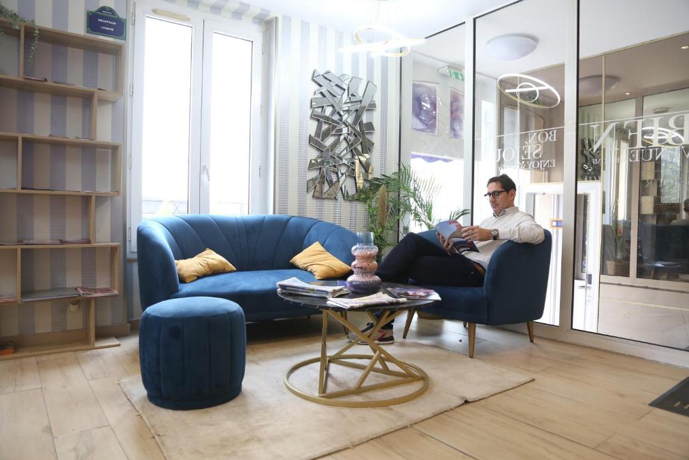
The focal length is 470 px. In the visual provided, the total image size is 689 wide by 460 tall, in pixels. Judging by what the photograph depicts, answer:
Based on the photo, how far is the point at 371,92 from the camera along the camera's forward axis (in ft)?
16.4

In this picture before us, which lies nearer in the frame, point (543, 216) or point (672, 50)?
point (672, 50)

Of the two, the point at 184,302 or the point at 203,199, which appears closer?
the point at 184,302

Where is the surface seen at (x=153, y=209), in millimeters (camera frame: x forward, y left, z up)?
(3936, 1600, 168)

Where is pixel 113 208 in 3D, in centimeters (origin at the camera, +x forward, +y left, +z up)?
(355, 175, 16)

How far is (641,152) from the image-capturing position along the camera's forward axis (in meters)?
3.15

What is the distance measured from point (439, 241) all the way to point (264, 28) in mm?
2617

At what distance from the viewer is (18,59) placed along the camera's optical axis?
3180 mm

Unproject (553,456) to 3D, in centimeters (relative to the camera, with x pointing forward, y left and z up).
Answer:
(176, -78, -85)

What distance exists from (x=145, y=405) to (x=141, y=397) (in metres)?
0.12

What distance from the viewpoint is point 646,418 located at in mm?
2140

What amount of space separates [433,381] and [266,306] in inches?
49.0

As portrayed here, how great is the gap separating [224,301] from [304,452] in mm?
924

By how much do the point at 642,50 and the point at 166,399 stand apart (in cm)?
359

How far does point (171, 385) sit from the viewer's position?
6.87ft

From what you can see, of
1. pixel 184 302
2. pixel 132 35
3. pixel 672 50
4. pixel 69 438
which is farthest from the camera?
pixel 132 35

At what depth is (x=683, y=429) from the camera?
2.03 m

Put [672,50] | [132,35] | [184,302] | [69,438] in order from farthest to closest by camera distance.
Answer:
[132,35], [672,50], [184,302], [69,438]

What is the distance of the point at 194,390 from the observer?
2.11m

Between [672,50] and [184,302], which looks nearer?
[184,302]

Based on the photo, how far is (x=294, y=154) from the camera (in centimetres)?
447

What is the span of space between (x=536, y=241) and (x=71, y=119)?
11.1 feet

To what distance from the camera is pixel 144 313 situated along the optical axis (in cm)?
221
